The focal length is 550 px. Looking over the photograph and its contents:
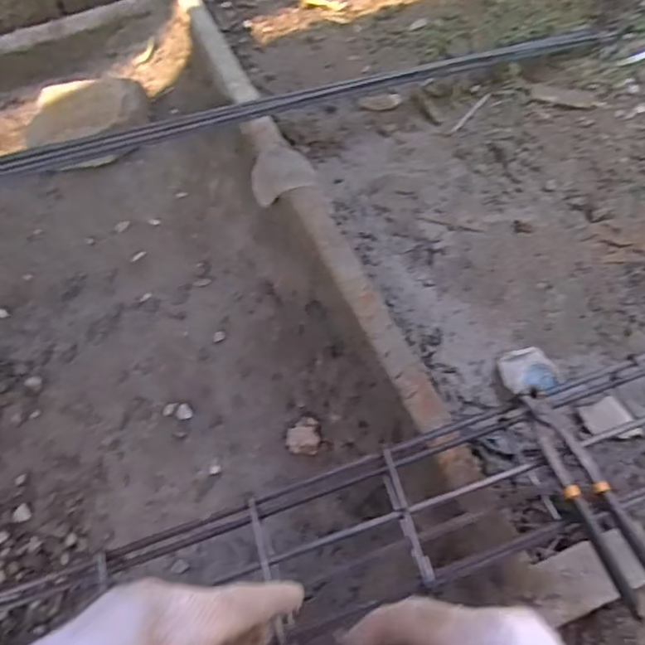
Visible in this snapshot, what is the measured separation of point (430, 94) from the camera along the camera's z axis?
122.3 centimetres

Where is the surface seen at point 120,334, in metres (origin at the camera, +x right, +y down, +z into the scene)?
(-0.409, 0.024, 1.117)

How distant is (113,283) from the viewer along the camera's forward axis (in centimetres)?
117.8

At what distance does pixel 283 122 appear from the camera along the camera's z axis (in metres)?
1.222

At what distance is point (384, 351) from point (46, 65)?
1246 millimetres

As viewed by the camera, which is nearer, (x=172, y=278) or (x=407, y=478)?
(x=407, y=478)

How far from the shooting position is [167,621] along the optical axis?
0.283 m

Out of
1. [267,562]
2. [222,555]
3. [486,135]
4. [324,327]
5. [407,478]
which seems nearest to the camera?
[267,562]

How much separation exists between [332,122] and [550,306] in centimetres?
62.0

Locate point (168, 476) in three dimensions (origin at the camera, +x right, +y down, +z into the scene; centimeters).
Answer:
(-26.4, 26.4, 94.6)

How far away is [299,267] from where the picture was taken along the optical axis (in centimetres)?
103.4

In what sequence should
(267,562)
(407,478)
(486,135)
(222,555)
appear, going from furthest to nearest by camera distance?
1. (486,135)
2. (222,555)
3. (407,478)
4. (267,562)

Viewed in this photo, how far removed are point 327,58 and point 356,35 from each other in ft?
0.330

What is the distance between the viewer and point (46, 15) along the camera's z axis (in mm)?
1423

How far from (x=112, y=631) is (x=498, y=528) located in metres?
0.474

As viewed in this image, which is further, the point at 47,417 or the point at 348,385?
the point at 47,417

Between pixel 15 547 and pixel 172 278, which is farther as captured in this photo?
pixel 172 278

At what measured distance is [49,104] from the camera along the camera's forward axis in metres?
1.299

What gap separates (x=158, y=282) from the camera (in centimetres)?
117.0

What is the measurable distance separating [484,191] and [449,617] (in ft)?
2.988

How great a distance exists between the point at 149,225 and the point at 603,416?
991 mm

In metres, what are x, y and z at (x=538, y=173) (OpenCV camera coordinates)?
(0.421, -0.290, 1.077)

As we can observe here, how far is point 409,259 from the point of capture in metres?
0.995
